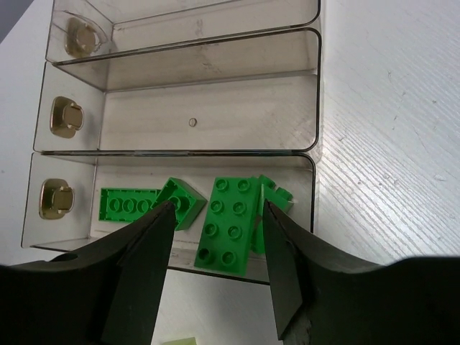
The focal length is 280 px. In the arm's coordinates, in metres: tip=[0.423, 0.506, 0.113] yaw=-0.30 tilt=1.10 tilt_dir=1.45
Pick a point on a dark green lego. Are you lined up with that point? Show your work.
Dark green lego: pixel (223, 251)
Where the gripper would land if lowered straight down: (239, 211)
Offset right in the image: about -0.009 m
Offset up in the image: about -0.025 m
Image right, in the arm's axes = (cos(yaw), sin(yaw)) = (cos(-0.30), sin(-0.30)) = (0.955, -0.296)
Image up, in the arm's axes = (-sin(yaw), cos(yaw)) = (0.296, 0.955)
Move = offset right * image right + offset up * image up = -0.009 * (0.955, -0.296) + (-0.025) * (0.296, 0.955) = (-0.016, -0.021) m
New position = tip + move = (0.423, 0.506) + (-0.016, -0.021) = (0.407, 0.485) m
Length of the move = sqrt((-0.016)^2 + (-0.021)^2) = 0.026 m
Lined up (within 0.02 m)? 0.026 >= 0.02, so no
